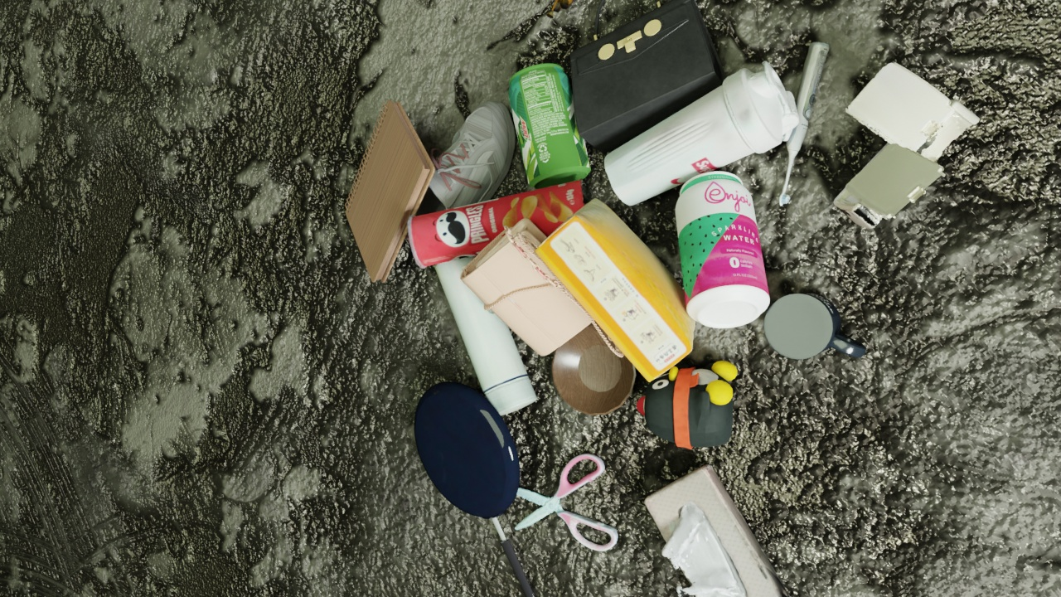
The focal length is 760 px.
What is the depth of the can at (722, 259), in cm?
85.8
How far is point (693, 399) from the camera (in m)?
0.853
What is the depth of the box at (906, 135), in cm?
73.9
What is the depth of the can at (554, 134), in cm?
98.7
